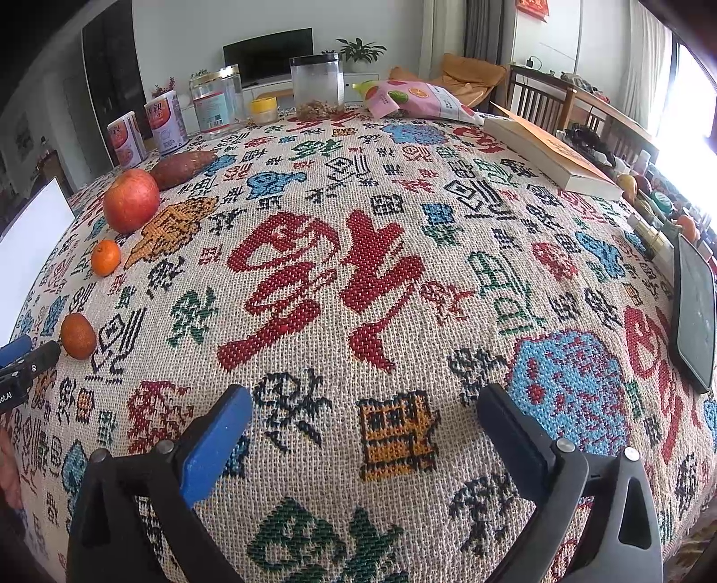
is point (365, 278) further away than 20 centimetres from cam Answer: no
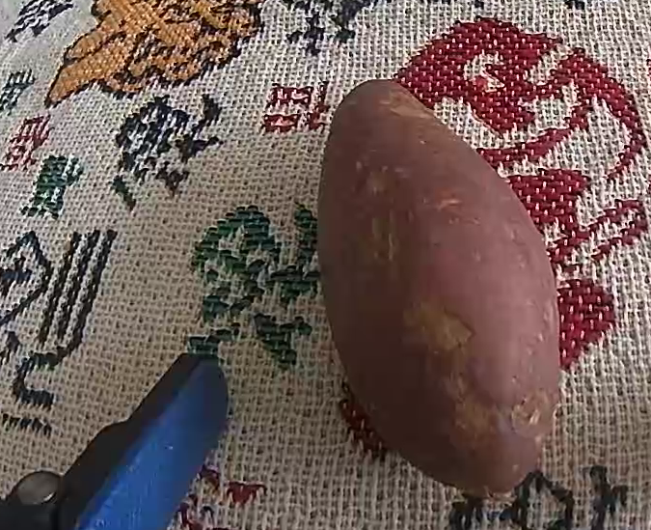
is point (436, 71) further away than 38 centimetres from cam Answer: no
